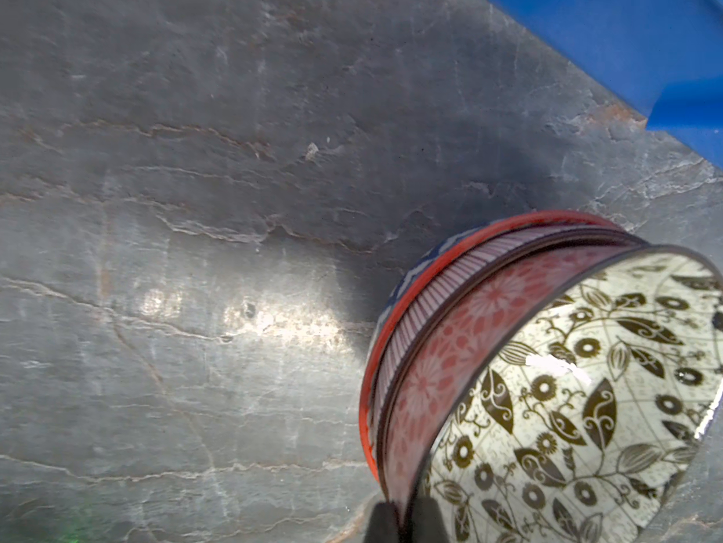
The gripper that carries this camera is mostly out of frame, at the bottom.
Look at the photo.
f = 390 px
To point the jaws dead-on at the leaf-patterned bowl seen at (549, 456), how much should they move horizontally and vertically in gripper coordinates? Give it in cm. right: 6.3 and down: 3.4
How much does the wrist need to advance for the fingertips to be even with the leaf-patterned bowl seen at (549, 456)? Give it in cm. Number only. 5.3
